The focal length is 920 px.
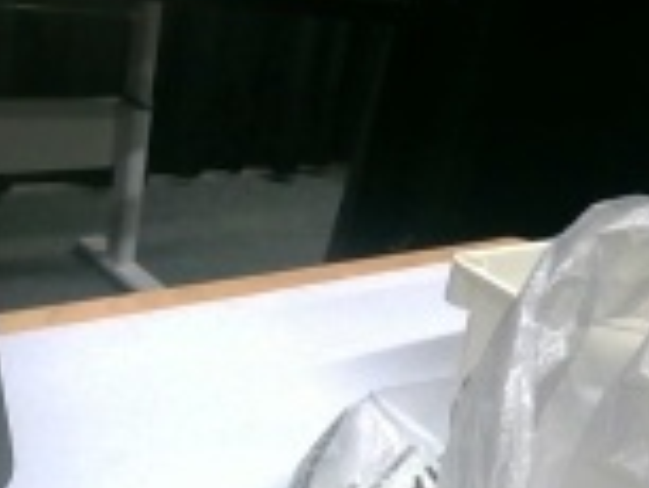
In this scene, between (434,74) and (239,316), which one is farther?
(434,74)

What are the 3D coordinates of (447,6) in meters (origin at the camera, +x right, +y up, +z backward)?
(0.207, 0.394, -1.574)

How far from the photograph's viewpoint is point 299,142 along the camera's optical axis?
9.501 ft

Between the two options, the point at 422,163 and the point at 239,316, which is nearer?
the point at 239,316

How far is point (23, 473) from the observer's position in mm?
375

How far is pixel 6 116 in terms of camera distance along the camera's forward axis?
1.889 m

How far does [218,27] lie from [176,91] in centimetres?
20.7

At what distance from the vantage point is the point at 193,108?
2.637 metres

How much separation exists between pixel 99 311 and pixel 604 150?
3.384ft

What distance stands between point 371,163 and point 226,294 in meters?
1.200

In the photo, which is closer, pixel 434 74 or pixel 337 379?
pixel 337 379

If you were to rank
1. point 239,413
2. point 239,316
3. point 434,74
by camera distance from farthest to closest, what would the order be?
point 434,74 → point 239,316 → point 239,413

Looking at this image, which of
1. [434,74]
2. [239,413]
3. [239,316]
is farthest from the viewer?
[434,74]

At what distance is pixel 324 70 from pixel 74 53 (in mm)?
849

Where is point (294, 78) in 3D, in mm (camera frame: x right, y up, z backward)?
(-84, 484, -2796)

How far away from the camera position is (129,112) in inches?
78.49

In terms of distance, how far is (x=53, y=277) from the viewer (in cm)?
197.3

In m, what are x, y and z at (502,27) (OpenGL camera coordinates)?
(0.287, 0.344, -1.503)

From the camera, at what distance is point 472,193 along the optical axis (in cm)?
160.0

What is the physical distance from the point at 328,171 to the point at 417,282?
2.398m

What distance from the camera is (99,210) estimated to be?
7.790 ft

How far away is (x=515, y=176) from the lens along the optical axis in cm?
152.7

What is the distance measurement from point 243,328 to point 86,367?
103 millimetres
